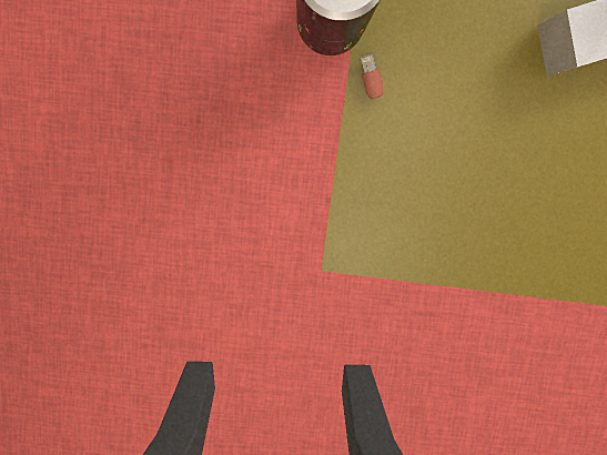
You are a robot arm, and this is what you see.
closer to camera: the can at pixel x=337, y=1 or the plug at pixel x=371, y=78? Answer in JSON.
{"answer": "can"}
Taking the block at pixel x=592, y=31 as the reference, how far behind it is the point at x=542, y=185 in depth (mm)? Answer in JSON.
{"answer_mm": 69}
Report the depth value at the point at x=432, y=162. Measure in mm. Answer in JSON.
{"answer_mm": 442}
The point at x=549, y=86 is how far from the camera (mm)? Answer in JSON.
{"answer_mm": 430}
Say the depth of the point at x=138, y=404. Measure in mm. Answer in JSON.
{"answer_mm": 487}
Depth estimate for the point at x=466, y=453, please. Measure in mm. Answer in JSON.
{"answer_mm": 499}
Could you estimate how far the point at x=534, y=172 is from the camera (mm)? Answer in JSON.
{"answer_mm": 444}
